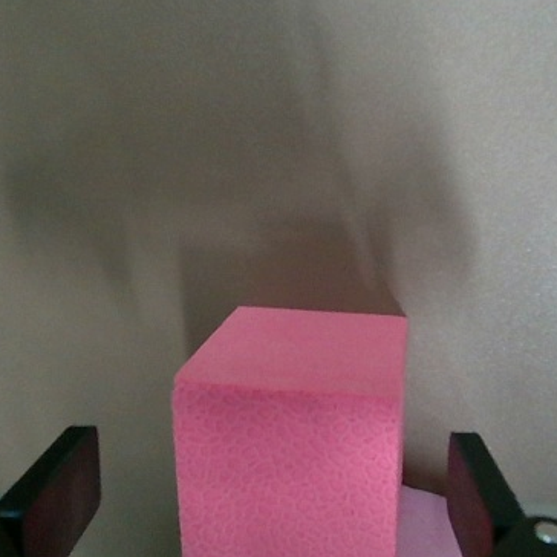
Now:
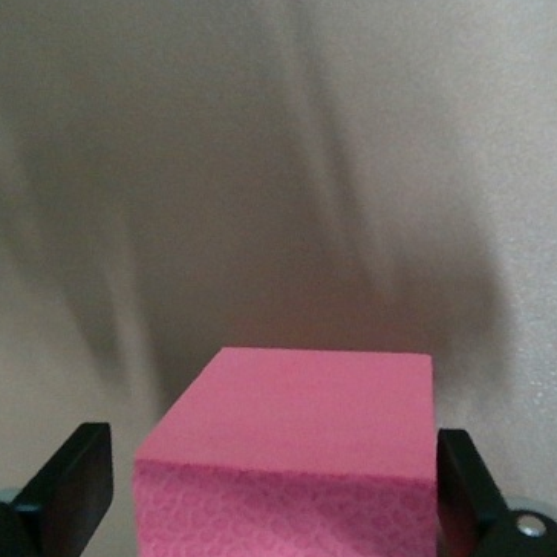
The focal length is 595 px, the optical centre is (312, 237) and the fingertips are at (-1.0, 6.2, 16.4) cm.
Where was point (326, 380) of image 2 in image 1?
[319, 333]
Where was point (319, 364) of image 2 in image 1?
[313, 322]
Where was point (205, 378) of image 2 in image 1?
[225, 328]
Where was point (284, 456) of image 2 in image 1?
[288, 381]
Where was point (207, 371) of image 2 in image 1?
[226, 323]
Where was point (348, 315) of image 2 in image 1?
[338, 284]
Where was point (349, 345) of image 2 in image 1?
[339, 308]
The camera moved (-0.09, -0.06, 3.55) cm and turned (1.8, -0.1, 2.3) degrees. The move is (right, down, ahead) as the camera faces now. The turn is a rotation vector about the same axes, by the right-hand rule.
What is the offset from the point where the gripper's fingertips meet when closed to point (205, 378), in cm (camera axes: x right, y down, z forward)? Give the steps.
Same point in image 1: (225, 328)
Lens distortion: small
Without the rotation = (225, 328) rotated by (-1.8, 0.1, -2.3) degrees = (230, 351)
Disparity in y = 351 - 378 = -27 px
Pixels from centre = 351 - 237 = 114 px
Depth = (focal length · move down - pixels from centre · move ahead) / disparity = (595 · (-0.06) - 114 · 3.55) / (-27) = (-35.7 - 404.7) / (-27) = -440.4 / (-27) = 16.3 cm
Right of the camera = (x - centre x) · depth / focal length = (205 - 312) · 16.3 / 595 = -2.9 cm
Down from the camera = (y - centre y) · depth / focal length = (378 - 237) · 16.3 / 595 = 3.9 cm
From the fingertips = (right, down, depth) - fingertips = (-2.9, 3.9, 16.3) - (-1.0, 6.2, 16.4) = (-1.9, -2.3, -0.1) cm
Would closing now pinch that exact spot? no
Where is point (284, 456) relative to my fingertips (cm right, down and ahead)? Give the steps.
Same point in image 1: (288, 381)
Lens distortion: small
Without the rotation = (288, 381) rotated by (-1.8, 0.1, -2.3) degrees = (295, 402)
Disparity in y = 402 - 456 = -54 px
Pixels from centre = 402 - 237 = 165 px
Depth = (focal length · move down - pixels from centre · move ahead) / disparity = (595 · (-0.06) - 165 · 3.55) / (-54) = (-35.7 - 585.75) / (-54) = -621.45 / (-54) = 11.5 cm
Right of the camera = (x - centre x) · depth / focal length = (284 - 312) · 11.5 / 595 = -0.5 cm
Down from the camera = (y - centre y) · depth / focal length = (456 - 237) · 11.5 / 595 = 4.2 cm
From the fingertips = (right, down, depth) - fingertips = (-0.5, 4.2, 11.5) - (-1.0, 6.2, 16.4) = (0.5, -2.0, -4.9) cm
Would closing now pinch that exact spot? no
